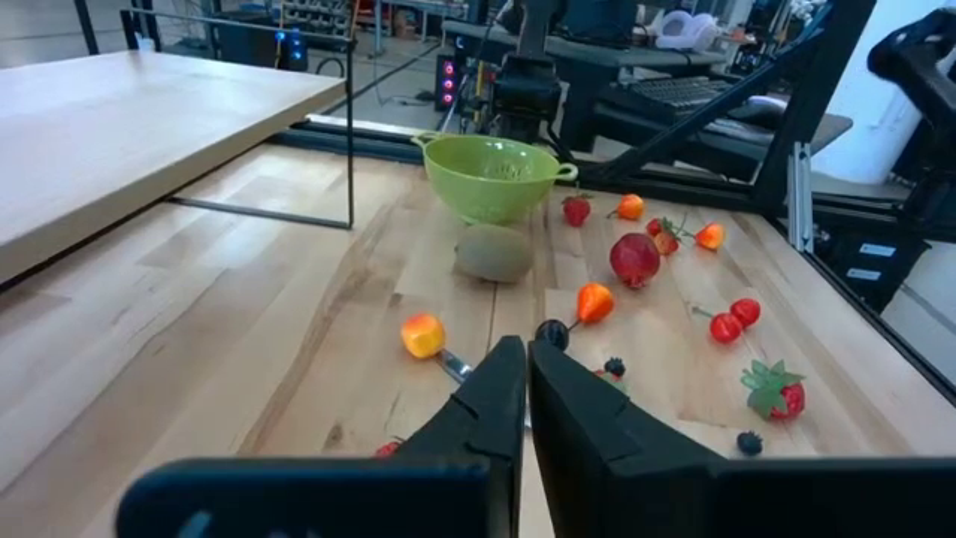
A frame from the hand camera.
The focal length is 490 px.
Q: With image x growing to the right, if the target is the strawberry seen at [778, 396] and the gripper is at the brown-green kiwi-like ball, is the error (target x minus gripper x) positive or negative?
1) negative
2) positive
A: 2
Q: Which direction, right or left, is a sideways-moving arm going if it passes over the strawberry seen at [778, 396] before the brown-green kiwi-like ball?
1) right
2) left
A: 2
